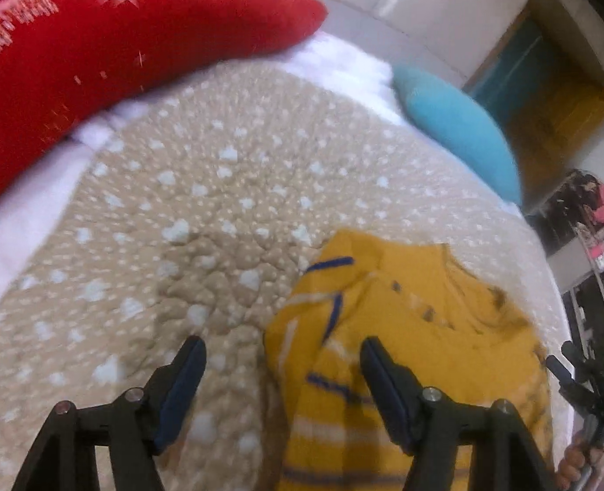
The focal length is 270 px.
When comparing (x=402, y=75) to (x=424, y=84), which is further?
(x=402, y=75)

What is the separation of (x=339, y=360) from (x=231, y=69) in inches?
14.17

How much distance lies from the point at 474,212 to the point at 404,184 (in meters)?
0.157

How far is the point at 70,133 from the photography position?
15.3 cm

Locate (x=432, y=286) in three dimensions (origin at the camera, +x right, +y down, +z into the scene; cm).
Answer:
(11.6, 3.4, 21.7)

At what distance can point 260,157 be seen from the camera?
22.6cm

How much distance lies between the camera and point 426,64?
140.9 cm

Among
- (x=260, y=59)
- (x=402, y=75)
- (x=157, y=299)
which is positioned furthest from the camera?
(x=402, y=75)

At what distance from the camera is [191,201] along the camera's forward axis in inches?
6.67

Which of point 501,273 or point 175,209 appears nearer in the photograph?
point 175,209

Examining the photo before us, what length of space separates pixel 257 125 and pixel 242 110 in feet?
0.098

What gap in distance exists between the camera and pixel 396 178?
305mm

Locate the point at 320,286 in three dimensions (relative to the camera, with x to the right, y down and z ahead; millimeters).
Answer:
(11, 24, 156)

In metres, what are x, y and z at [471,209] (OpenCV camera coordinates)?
(0.267, -0.061, 0.361)

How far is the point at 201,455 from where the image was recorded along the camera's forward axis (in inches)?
3.75

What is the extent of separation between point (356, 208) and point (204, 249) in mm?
146

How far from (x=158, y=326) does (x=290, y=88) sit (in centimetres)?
32.4

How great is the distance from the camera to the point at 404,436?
0.197 feet

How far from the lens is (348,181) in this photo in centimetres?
26.4

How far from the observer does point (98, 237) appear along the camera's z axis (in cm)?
12.7

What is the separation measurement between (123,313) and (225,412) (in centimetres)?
7.5

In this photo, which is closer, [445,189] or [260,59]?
[445,189]

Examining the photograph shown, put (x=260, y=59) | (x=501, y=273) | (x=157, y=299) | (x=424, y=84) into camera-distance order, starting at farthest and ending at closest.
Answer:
(x=424, y=84)
(x=260, y=59)
(x=501, y=273)
(x=157, y=299)
